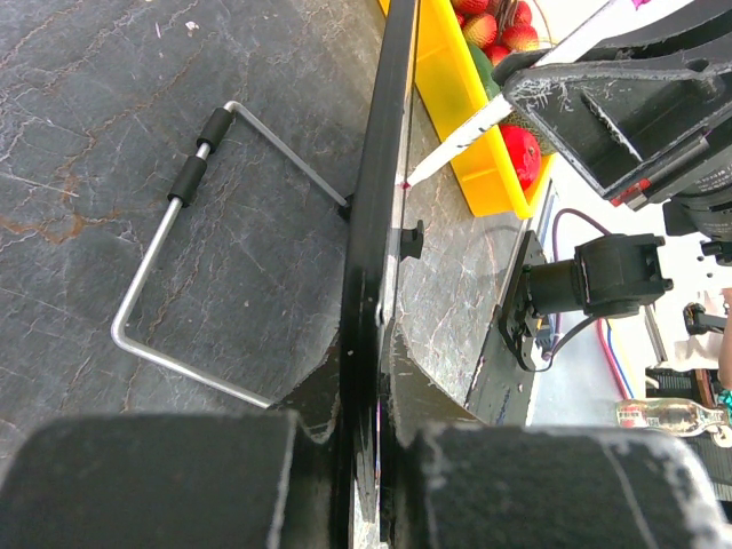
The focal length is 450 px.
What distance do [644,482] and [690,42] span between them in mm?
251

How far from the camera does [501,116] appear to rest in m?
0.215

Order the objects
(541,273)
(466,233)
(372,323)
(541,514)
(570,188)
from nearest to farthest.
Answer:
(541,514) < (372,323) < (466,233) < (541,273) < (570,188)

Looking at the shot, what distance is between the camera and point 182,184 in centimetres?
21.7

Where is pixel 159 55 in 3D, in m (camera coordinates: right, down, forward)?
(-0.109, -0.112, 0.226)

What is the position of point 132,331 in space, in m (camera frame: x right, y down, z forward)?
(-0.104, 0.024, 0.192)

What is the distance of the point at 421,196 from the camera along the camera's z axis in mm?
411

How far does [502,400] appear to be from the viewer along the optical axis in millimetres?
466

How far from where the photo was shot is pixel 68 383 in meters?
0.170

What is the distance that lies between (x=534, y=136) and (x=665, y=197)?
0.299 meters

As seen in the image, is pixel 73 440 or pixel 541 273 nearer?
pixel 73 440

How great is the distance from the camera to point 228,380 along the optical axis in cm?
22.4

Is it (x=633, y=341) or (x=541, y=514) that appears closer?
(x=541, y=514)

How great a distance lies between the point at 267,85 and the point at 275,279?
0.410ft

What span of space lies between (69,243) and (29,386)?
0.056 m

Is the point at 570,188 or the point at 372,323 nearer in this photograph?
the point at 372,323

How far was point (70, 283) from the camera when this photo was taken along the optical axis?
0.177 m

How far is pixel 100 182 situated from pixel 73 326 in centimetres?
6.3

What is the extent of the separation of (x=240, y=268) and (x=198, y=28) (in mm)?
137

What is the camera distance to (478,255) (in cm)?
48.9

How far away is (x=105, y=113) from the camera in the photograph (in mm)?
200

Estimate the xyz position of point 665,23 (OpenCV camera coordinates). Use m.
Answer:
(0.139, -0.120, 0.212)

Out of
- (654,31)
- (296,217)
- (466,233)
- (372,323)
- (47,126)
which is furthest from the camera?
(466,233)
